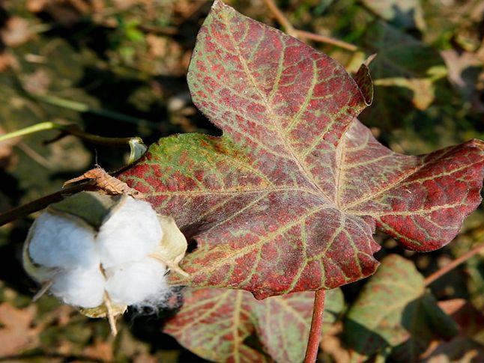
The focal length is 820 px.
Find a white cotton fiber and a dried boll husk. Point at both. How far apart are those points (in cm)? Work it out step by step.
White cotton fiber: at (129, 233), depth ≈ 30.5 cm
Dried boll husk: at (103, 253), depth ≈ 30.6 cm
Offset across the image ≈ 1.2 cm
Depth offset = 30.6 − 30.5 = 0.1 cm
Distance = √(offset across the image² + depth offset²) = √(1.2² + 0.1²) = 1.2 cm
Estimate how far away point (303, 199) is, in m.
0.363
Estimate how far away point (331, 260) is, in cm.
34.4
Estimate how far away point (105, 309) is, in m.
0.319
